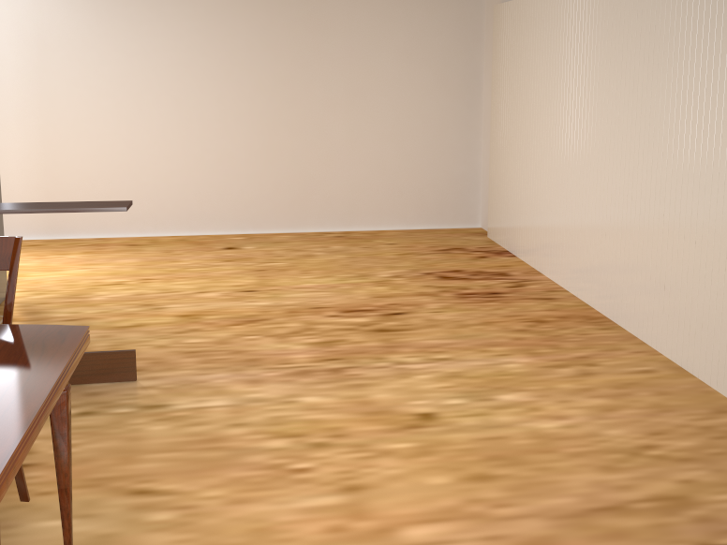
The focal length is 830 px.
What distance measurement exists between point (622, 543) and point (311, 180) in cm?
514

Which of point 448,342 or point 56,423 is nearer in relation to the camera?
point 56,423

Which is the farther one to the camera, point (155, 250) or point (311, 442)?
point (155, 250)

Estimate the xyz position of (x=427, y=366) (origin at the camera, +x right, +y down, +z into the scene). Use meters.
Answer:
(0.31, 0.45, 4.00)

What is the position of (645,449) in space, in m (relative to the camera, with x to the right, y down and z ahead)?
(1.06, 0.66, 3.12)

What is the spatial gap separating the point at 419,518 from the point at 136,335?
2.32 meters

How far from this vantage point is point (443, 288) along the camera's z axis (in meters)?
5.41

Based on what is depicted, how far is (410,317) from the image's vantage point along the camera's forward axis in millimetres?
4778

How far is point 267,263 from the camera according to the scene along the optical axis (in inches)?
241

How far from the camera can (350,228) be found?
7391mm

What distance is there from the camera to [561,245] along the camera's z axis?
5415mm

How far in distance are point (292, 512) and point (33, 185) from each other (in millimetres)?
5102

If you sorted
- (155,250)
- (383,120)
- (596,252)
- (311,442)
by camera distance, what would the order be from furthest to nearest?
(383,120), (155,250), (596,252), (311,442)

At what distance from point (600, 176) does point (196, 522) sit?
312 cm

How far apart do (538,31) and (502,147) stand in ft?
3.77

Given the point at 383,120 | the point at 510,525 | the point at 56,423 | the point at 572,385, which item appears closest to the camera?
the point at 56,423

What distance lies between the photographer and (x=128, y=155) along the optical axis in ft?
22.9

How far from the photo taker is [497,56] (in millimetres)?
6578

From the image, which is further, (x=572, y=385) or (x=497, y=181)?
(x=497, y=181)

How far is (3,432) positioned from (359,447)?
1821mm

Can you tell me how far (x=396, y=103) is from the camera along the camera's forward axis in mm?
7182

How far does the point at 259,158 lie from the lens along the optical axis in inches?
281

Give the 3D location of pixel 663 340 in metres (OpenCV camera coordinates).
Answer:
(1.51, 0.34, 4.12)
